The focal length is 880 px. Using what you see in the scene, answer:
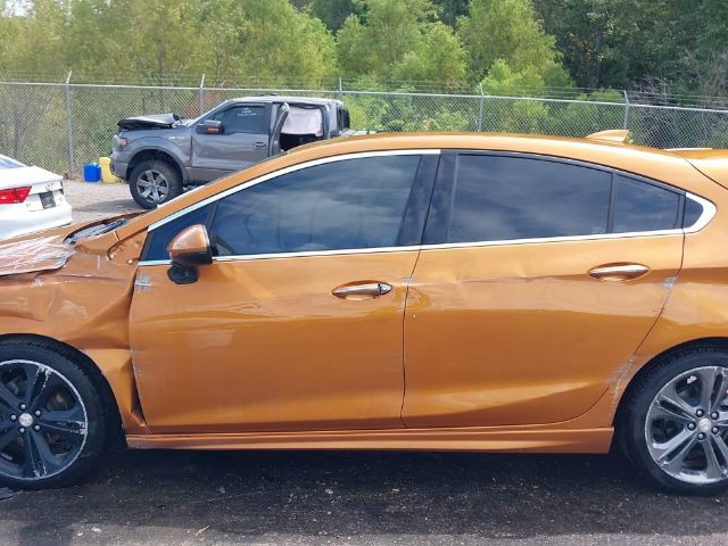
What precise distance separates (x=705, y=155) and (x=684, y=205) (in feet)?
1.47

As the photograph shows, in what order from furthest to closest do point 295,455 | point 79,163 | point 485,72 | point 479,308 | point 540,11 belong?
point 540,11, point 485,72, point 79,163, point 295,455, point 479,308

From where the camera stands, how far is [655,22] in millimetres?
31904

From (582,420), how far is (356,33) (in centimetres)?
2997

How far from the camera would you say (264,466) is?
15.0 feet

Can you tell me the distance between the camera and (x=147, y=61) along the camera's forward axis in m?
25.2

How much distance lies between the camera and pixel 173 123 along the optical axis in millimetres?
15036

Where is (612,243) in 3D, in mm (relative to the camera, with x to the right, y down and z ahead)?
(1147, -134, 4061)

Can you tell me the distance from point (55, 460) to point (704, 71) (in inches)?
1096

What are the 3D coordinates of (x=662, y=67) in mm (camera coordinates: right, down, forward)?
(10610, -7289, 31441)

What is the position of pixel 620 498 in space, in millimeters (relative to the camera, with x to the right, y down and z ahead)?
(1240, 1091, 4216)

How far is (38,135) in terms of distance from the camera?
20303 mm

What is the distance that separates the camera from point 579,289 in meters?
3.99

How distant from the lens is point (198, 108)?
2067 cm

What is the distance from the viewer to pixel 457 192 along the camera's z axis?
4.17 metres

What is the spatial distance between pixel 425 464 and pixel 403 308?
1074 millimetres

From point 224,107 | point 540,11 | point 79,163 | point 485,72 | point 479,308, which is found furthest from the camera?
point 540,11

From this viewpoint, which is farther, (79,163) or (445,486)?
(79,163)

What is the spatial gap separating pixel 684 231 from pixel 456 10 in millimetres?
43440

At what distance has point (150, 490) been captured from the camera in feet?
14.2

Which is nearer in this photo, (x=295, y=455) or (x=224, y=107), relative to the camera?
(x=295, y=455)

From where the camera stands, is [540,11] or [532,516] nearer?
[532,516]

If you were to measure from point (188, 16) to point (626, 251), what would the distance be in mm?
23083
